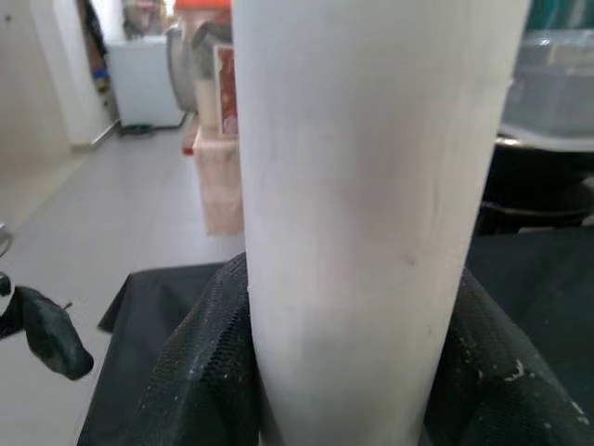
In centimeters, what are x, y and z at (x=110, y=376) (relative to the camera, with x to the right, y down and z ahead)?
(-14.8, 12.3, 29.4)

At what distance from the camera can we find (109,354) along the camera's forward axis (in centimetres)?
31.4

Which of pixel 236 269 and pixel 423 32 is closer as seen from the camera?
pixel 423 32

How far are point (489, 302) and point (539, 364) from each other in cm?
1.2

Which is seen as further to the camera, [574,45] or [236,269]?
[574,45]

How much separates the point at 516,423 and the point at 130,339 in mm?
336

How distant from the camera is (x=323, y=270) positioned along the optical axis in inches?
2.09

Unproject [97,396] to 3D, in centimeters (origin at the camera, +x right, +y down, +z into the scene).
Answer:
(-15.0, 13.1, 27.8)

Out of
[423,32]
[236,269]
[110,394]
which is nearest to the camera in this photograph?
[423,32]

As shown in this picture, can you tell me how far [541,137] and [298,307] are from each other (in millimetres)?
589

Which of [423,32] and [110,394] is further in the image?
[110,394]

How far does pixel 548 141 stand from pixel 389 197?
1.886 feet

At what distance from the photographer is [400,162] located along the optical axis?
0.166ft

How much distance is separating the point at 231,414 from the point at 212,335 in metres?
0.01

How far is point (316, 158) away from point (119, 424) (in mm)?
284

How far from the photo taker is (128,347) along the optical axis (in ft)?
1.05

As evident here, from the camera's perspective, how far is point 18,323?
208 millimetres

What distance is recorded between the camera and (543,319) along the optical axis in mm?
342

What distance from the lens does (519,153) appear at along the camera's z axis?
1.757 ft

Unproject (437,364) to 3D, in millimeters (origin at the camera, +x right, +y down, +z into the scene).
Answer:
(24, 25, 64)

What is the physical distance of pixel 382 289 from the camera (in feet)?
0.17

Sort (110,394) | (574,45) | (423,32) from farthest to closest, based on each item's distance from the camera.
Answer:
1. (574,45)
2. (110,394)
3. (423,32)

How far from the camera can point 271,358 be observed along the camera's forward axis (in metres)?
0.06
